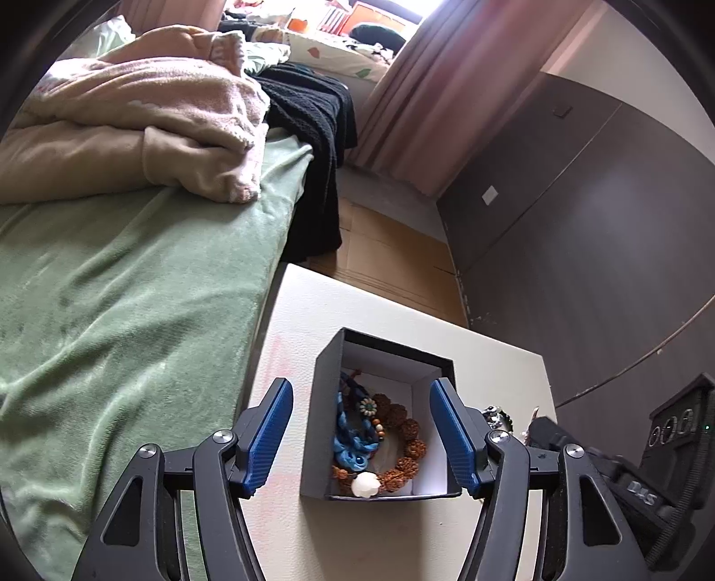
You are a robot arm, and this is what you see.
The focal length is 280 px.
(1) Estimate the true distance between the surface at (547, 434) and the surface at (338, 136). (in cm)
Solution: 105.1 centimeters
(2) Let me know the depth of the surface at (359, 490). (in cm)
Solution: 14.6 centimeters
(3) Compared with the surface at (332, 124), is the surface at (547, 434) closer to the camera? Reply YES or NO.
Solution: YES
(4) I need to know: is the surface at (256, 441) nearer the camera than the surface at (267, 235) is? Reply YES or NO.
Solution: YES
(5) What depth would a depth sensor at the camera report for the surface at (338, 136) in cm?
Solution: 87.2 centimeters
